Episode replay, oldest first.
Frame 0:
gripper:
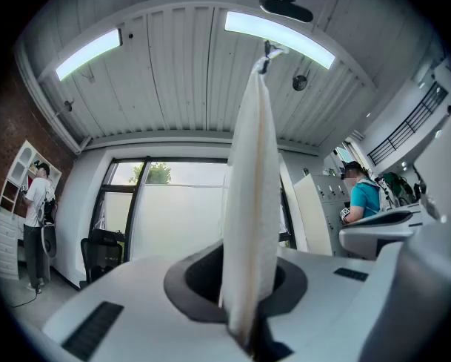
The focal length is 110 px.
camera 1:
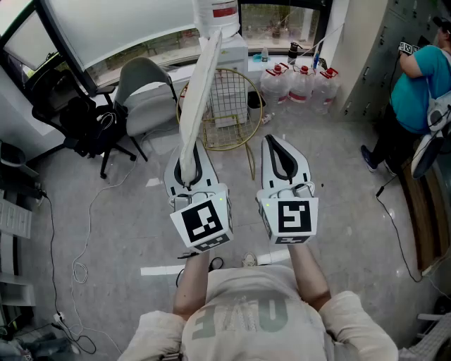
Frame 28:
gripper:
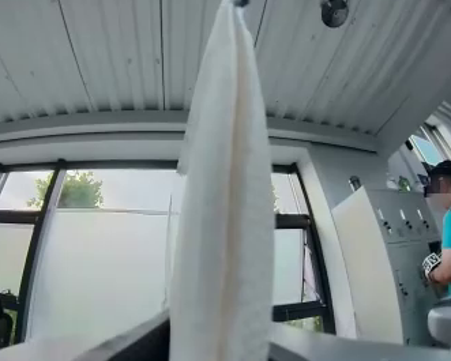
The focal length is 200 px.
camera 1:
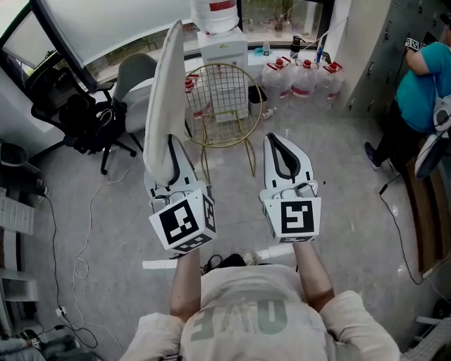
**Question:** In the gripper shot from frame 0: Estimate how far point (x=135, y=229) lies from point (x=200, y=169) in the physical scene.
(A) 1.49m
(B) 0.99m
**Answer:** (A)

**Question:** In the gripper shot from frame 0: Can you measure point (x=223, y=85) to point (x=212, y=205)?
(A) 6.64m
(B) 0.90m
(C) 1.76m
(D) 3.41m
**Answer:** (C)

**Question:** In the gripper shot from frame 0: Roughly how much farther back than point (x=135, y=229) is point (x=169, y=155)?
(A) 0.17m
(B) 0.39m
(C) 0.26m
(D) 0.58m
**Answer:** (D)

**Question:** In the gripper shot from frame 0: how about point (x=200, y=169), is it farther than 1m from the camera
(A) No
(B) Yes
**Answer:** (B)

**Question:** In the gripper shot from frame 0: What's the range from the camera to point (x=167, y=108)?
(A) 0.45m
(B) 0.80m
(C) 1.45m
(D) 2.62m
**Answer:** (C)

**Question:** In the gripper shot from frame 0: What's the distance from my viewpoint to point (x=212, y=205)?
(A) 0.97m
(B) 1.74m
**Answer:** (B)

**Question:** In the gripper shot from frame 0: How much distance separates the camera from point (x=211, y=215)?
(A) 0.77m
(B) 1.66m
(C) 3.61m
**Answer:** (B)

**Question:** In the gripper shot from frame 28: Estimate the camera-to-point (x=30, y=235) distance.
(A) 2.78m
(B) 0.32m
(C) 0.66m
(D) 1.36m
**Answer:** (D)

